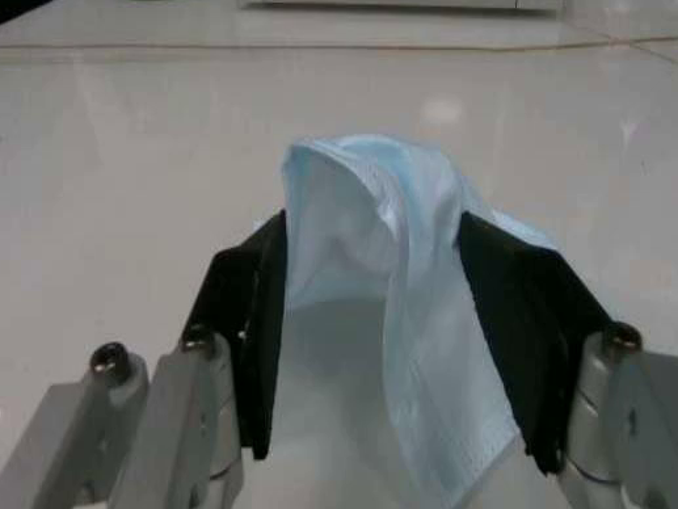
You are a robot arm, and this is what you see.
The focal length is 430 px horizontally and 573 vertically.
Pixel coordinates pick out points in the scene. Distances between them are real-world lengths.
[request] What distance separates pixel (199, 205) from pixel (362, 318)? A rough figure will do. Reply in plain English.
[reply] The distance of pixel (199, 205) from pixel (362, 318) is about 108 millimetres.
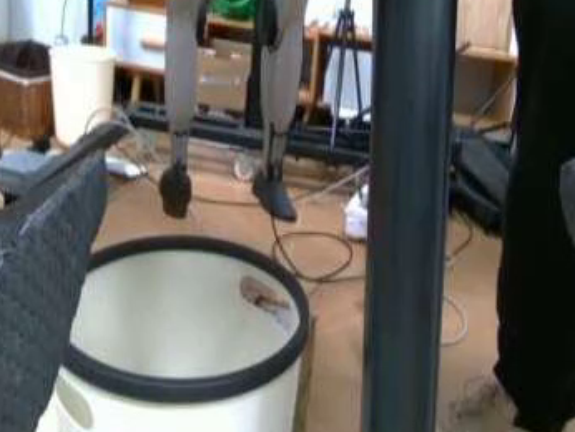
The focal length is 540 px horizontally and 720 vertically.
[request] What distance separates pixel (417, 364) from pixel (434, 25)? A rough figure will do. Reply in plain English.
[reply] The distance of pixel (417, 364) from pixel (434, 25) is about 150 millimetres.
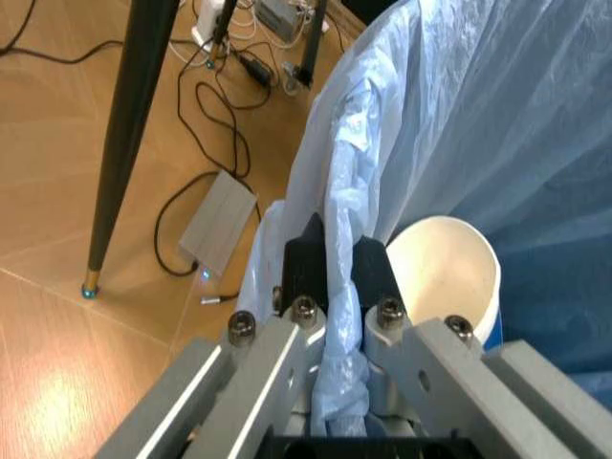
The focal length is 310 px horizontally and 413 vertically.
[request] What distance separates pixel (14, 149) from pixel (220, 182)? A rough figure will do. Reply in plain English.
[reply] The distance of pixel (14, 149) from pixel (220, 182) is about 495 millimetres.
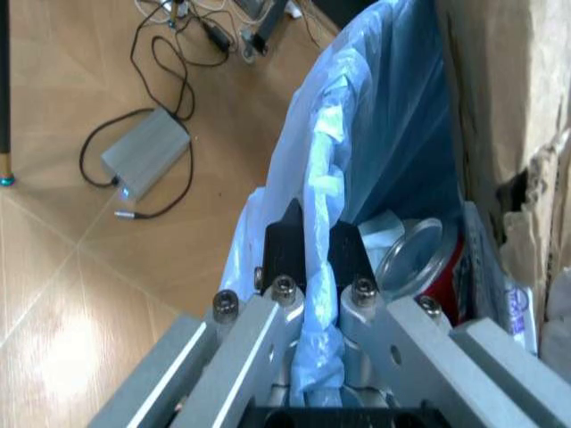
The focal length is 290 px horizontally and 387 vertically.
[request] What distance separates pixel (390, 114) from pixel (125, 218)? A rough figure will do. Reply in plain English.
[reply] The distance of pixel (390, 114) from pixel (125, 218) is about 851 millimetres.
